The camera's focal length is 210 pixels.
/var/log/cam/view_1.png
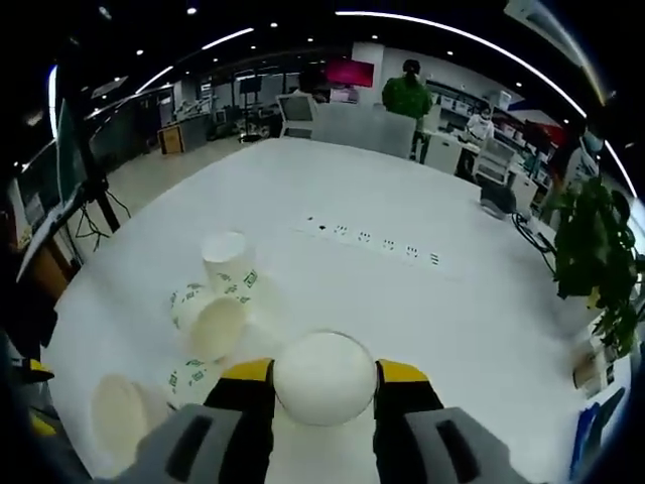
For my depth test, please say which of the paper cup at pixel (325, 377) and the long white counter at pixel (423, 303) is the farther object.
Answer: Ranking the paper cup at pixel (325, 377) and the long white counter at pixel (423, 303) by depth, the farther comes out as the long white counter.
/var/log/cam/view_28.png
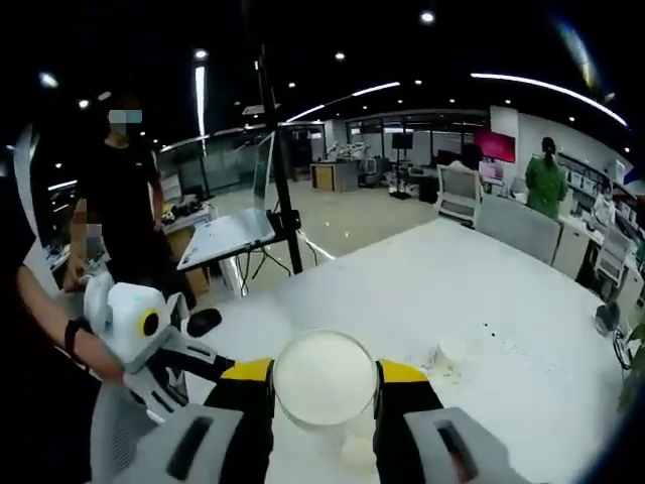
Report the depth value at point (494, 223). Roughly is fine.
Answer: Measured from the camera, point (494, 223) is 748 mm away.
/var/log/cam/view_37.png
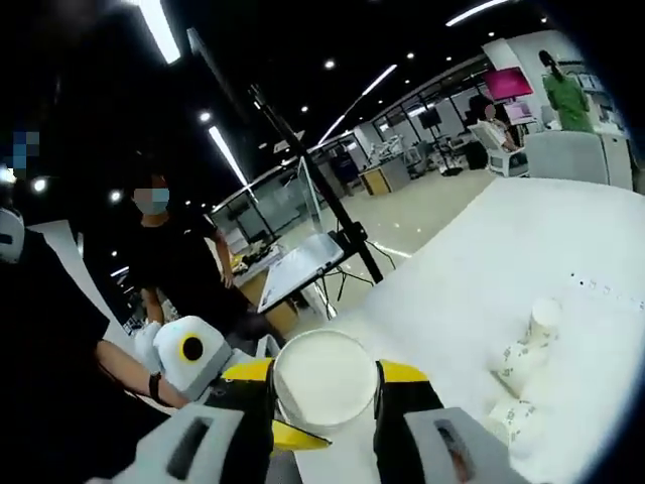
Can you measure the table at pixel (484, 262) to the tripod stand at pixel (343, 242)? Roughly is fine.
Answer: The distance separating the table at pixel (484, 262) and the tripod stand at pixel (343, 242) is roughly 389 mm.
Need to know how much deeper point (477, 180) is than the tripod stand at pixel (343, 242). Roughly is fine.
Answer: Measured from the camera, point (477, 180) sits behind the tripod stand at pixel (343, 242) by 1890 mm.
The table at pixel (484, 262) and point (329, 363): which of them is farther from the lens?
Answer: Of the table at pixel (484, 262) and point (329, 363), the more remote from the camera is the table at pixel (484, 262).
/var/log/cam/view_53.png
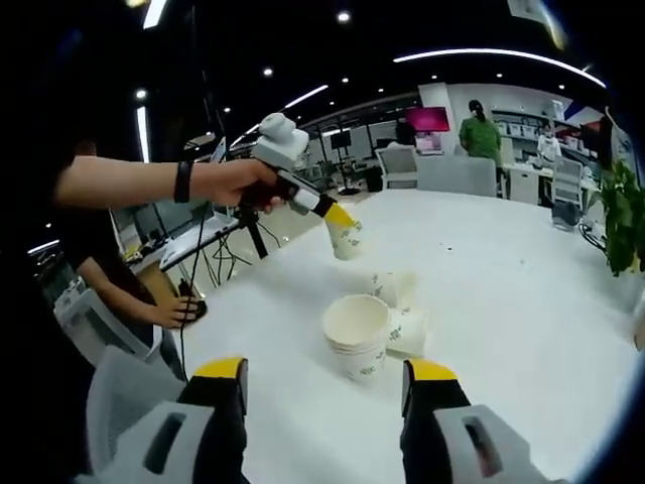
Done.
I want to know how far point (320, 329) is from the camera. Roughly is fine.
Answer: Point (320, 329) sits 352 mm from the camera.
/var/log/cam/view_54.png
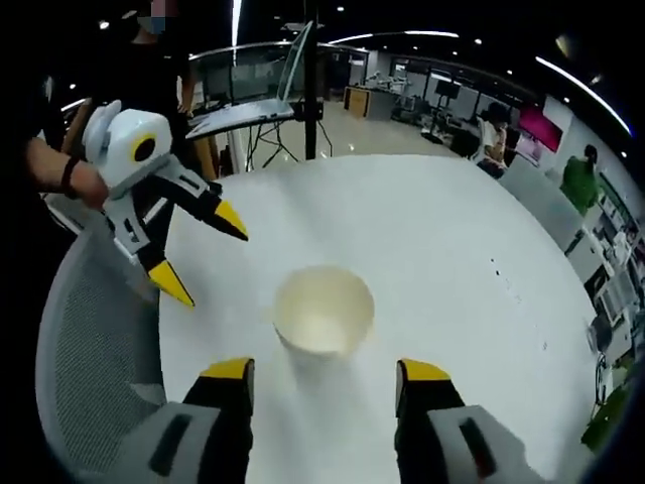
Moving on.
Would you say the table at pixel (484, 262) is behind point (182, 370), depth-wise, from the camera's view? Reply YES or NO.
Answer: YES
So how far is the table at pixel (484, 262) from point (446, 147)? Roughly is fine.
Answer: Going straight from the table at pixel (484, 262) to point (446, 147) covers 4086 mm.
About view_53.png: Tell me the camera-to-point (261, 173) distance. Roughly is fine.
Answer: The depth of point (261, 173) is 264 mm.
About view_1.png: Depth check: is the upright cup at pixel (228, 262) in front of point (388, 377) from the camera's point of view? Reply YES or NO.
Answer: NO
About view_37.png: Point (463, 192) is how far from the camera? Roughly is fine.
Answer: The z-distance from the camera to point (463, 192) is 2464 mm.
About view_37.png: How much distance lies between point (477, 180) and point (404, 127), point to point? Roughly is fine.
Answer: In the real scene, point (477, 180) and point (404, 127) are separated by 3128 mm, point to point.
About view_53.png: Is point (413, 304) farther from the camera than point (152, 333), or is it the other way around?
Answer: Of point (413, 304) and point (152, 333), the one sitting further away is point (152, 333).
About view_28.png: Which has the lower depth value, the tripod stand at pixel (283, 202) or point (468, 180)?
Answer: Of the tripod stand at pixel (283, 202) and point (468, 180), nearest the camera position is the tripod stand at pixel (283, 202).
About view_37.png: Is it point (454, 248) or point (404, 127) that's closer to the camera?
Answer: Comparing point (454, 248) with point (404, 127), the nearer to the camera is point (454, 248).
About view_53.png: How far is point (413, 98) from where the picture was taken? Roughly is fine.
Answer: Along the camera's viewing axis, point (413, 98) is 3475 mm out.
